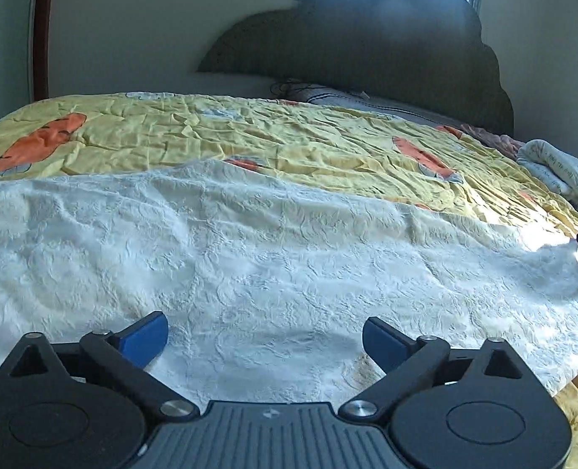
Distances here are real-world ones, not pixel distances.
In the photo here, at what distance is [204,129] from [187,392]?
0.366m

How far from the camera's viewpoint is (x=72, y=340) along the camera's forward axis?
11.3 cm

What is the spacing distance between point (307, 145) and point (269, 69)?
1072 millimetres

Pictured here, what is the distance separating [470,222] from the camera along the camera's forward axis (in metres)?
0.279

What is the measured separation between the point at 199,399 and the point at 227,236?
0.372 feet

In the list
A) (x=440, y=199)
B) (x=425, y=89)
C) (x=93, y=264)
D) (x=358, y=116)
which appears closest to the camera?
(x=93, y=264)

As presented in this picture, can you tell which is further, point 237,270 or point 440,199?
point 440,199

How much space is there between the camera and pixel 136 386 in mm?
61

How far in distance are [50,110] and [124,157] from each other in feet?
1.009

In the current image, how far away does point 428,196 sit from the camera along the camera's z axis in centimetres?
35.9

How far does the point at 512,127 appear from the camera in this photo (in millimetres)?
1794

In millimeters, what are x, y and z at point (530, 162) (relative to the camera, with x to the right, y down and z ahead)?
(891, -272, 879)

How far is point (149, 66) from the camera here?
1127 millimetres

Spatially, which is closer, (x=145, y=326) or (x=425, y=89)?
(x=145, y=326)

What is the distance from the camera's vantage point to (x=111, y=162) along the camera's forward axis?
27.3 centimetres

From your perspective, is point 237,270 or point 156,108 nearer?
point 237,270

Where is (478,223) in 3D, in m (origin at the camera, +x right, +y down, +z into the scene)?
(0.197, -0.013, 0.283)

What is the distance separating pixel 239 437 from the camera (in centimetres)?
4.9

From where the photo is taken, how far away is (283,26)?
1.154 metres

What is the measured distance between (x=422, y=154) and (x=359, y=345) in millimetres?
481

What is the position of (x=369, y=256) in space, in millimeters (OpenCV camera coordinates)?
(57, 16, 219)

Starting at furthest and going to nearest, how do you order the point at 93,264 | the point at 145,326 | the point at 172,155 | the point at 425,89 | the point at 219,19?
the point at 425,89 > the point at 219,19 > the point at 172,155 > the point at 93,264 > the point at 145,326

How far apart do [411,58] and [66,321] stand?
174.1 cm
